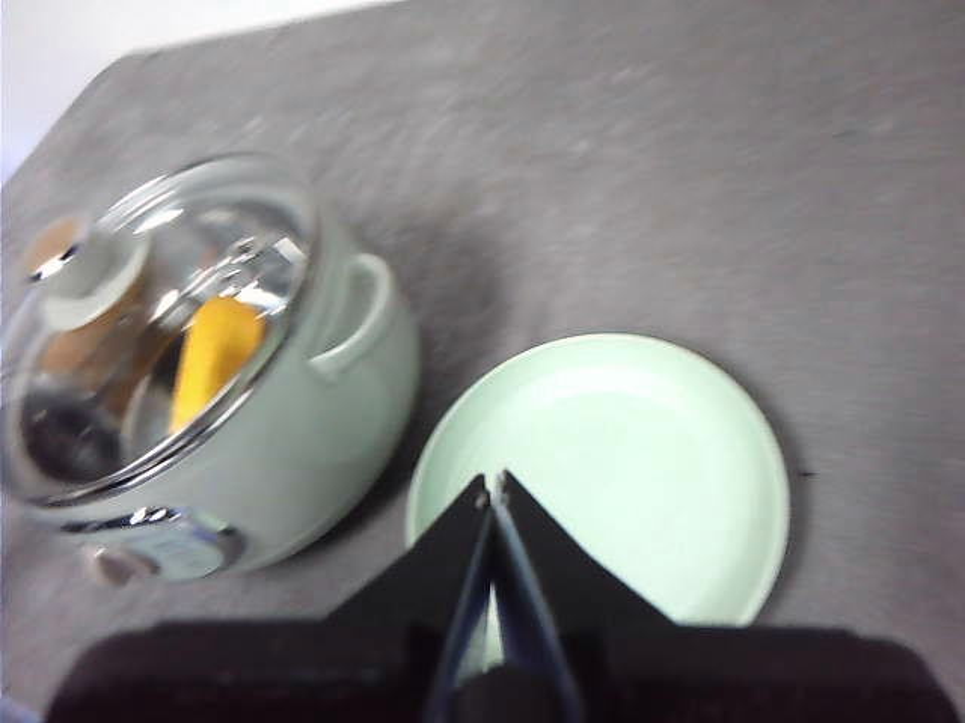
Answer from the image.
<question>how far ahead of the gripper tips is the plate at 605,476 along its axis
Measure in mm.</question>
<answer>~217 millimetres</answer>
<question>right of the claw: the plate at 605,476?</question>
<answer>Yes</answer>
<question>My fingers vs the corn at 211,363: how far apart, left to right in mm?</question>
<answer>175 millimetres to the left</answer>
<question>Would the gripper still be short of the corn at 211,363 after advancing 150 millimetres in the direction it points?</question>
<answer>Yes</answer>
